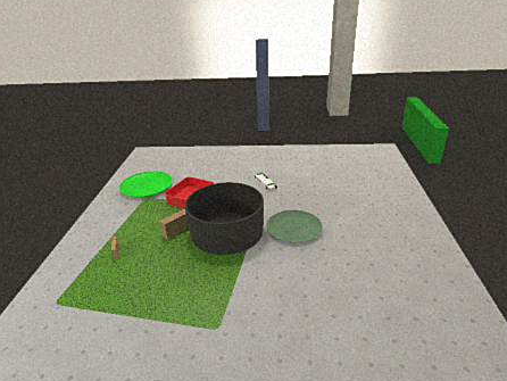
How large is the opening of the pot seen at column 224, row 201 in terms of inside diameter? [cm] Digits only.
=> 18.1
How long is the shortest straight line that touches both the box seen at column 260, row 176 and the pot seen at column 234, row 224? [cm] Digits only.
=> 13.1
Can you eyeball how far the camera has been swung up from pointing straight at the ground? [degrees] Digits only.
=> 60
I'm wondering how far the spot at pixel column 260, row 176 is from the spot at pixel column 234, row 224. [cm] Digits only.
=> 37.0
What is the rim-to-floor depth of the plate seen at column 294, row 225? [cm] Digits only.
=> 0.8
